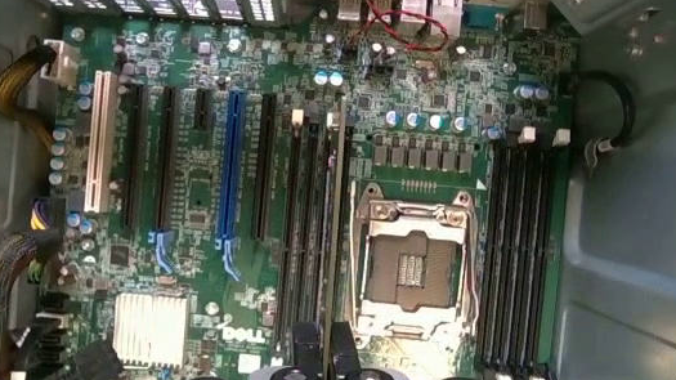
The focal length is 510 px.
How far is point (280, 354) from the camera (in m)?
0.31
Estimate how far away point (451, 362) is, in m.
0.31
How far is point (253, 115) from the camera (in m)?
0.32
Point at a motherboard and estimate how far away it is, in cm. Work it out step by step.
Location: (254, 182)
Endpoints: (66, 226), (563, 218)
Size in pixels = √((563 - 66)² + (226 - 218)²) = 497 px
Real size ≈ 30.6 cm
Distance from the camera = focal length · real size / size in pixels = 510 · 30.6 / 497 = 31.4 cm
